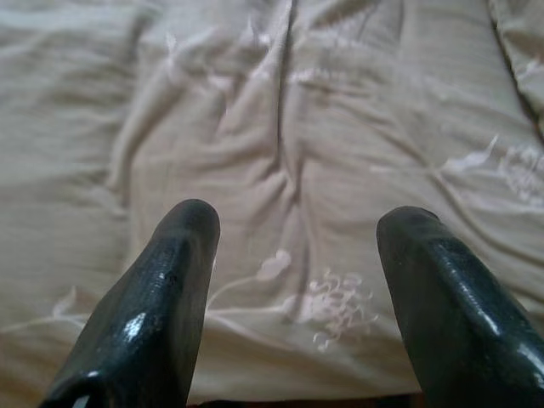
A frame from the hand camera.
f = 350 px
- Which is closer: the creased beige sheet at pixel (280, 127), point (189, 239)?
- point (189, 239)
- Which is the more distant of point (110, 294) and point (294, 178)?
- Looks like point (294, 178).
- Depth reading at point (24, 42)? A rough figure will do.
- Around 0.28 m.
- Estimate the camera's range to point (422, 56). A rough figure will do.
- 0.37 m from the camera.
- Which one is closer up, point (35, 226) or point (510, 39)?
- That's point (35, 226).
